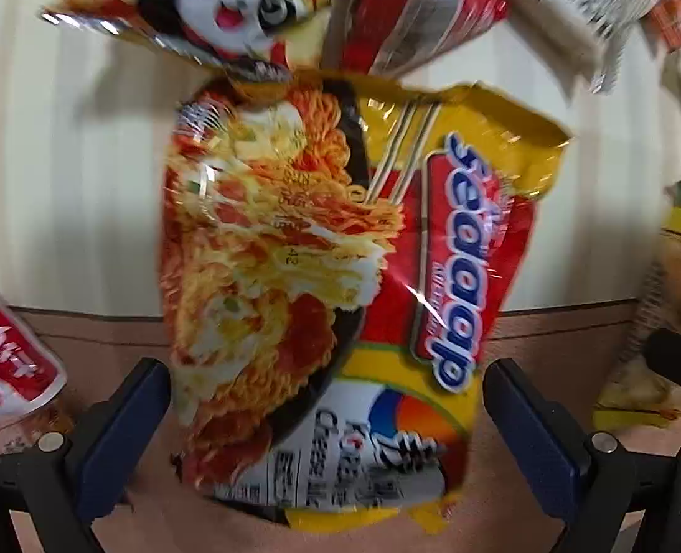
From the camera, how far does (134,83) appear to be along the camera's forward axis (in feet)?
0.383

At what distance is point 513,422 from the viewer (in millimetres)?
99

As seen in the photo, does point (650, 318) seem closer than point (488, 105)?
No

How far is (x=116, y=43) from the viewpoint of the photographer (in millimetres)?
110

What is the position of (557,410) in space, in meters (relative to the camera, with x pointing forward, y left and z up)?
(0.088, -0.059, -0.038)

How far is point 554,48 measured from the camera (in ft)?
0.417

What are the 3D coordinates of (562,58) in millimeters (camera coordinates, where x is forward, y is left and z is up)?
(129, -100, 94)

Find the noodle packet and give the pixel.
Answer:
[323, 262]

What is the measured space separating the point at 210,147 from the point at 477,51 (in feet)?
0.356

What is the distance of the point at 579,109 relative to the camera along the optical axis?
0.444ft

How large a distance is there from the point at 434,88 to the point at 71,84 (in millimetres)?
146

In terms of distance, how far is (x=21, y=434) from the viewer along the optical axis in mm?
140

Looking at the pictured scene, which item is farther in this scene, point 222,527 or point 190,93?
point 222,527

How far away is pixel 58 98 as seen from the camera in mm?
113

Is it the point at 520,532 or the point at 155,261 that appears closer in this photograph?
the point at 155,261

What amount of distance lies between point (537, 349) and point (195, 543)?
224mm

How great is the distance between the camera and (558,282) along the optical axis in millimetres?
159

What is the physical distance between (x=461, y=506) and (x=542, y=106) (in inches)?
8.33
